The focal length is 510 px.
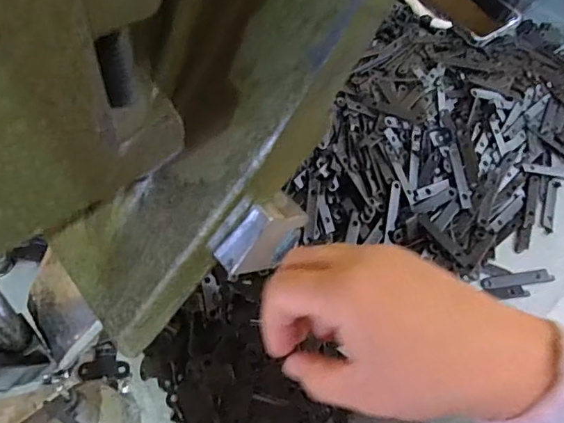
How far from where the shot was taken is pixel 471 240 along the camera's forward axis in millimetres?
378

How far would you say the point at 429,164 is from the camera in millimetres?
395

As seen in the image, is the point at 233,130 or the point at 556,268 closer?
the point at 233,130

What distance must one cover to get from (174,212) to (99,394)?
20.0 cm

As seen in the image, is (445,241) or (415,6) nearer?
(445,241)

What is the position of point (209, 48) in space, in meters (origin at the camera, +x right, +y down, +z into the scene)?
(-0.018, -0.040, 0.124)

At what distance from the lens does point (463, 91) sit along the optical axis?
446 mm

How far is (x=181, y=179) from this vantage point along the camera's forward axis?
5.31 inches

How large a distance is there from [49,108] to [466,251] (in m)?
0.343

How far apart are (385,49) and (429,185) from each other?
149 millimetres

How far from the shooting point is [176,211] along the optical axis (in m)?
0.137

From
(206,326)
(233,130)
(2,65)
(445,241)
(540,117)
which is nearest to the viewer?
(2,65)

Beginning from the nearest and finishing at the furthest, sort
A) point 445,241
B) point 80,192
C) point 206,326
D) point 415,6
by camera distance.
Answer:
point 80,192 → point 206,326 → point 445,241 → point 415,6

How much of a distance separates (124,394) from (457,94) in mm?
350

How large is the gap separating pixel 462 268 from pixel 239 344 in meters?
0.163

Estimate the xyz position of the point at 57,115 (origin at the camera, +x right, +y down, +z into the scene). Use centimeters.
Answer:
(-3.5, -1.5, 7.9)

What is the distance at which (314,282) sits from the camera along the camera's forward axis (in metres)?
0.248

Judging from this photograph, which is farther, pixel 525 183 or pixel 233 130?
pixel 525 183

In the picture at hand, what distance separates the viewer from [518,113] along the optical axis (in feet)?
1.459

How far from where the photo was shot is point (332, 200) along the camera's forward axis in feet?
1.229

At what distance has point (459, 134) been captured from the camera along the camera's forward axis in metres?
0.415

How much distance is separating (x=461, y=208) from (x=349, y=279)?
179mm

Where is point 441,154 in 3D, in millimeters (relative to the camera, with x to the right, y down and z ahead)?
(123, -44, 398)
